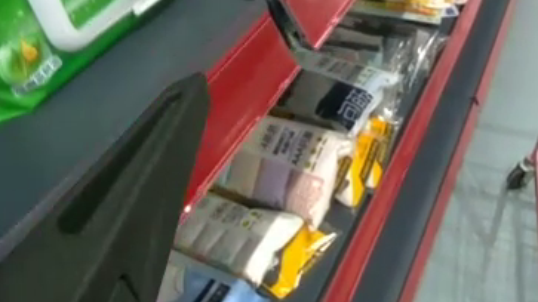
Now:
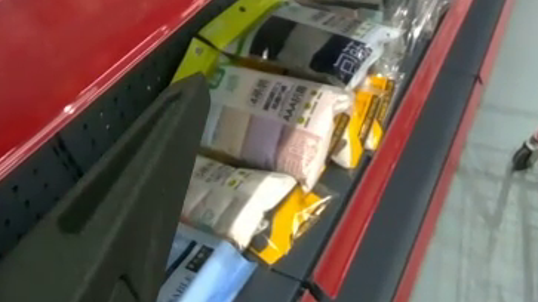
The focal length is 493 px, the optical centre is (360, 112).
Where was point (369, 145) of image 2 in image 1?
[370, 184]
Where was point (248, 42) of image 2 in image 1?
hidden
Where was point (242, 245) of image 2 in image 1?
[255, 282]
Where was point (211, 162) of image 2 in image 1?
[225, 202]
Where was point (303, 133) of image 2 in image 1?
[309, 177]
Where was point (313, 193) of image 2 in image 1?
[319, 230]
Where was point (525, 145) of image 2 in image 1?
[519, 166]
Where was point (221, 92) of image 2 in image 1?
hidden
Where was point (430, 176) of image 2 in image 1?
[428, 198]
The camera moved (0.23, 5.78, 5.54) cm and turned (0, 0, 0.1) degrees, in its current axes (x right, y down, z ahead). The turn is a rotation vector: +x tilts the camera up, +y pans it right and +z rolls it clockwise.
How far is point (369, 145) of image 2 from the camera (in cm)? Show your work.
Same point in image 1: (370, 184)
Lens distortion: small
With the camera's turn undone = (370, 184) rotated by (0, 0, -0.1) degrees = (370, 184)
Parallax in y = 184 - 145 = 39 px
Pixels from centre = 184 - 112 = 72 px
Depth = (focal length · move down - pixels from centre · move ahead) / parallax = (493 · 5.78 - 72 · 5.54) / 39 = (2849.54 - 398.88) / 39 = 2450.66 / 39 = 62.8 cm
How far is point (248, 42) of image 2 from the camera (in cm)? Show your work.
Same point in image 1: hidden, so can't triangulate
Depth by eye ≈ 65.3 cm
